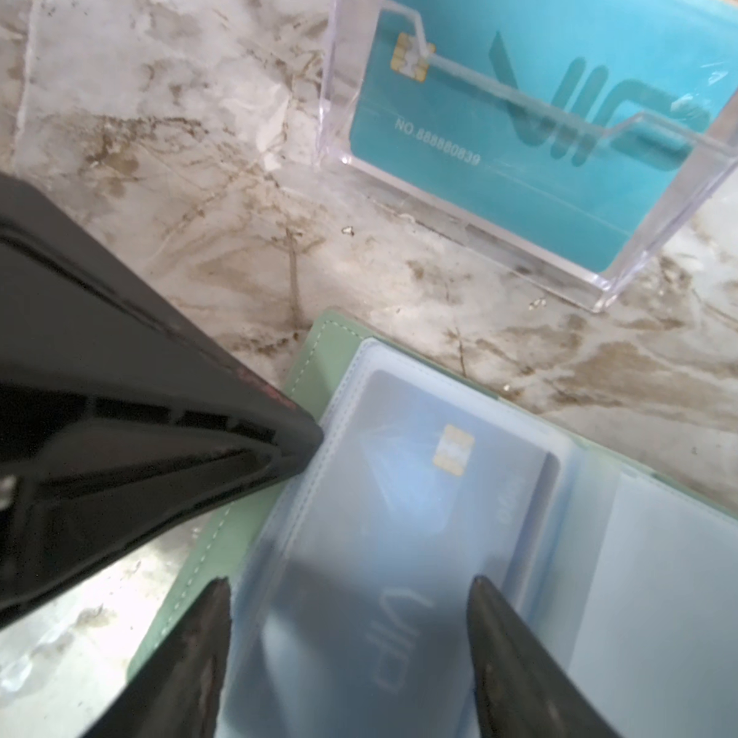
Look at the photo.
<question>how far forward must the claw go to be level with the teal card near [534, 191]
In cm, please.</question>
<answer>approx. 6.3 cm</answer>
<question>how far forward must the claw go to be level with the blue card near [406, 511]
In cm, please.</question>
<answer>approx. 1.6 cm</answer>
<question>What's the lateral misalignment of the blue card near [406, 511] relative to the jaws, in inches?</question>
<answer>right by 0.6 in</answer>
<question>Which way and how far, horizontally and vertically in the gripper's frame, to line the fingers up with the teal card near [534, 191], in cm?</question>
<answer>right by 5.4 cm; up by 7.6 cm</answer>
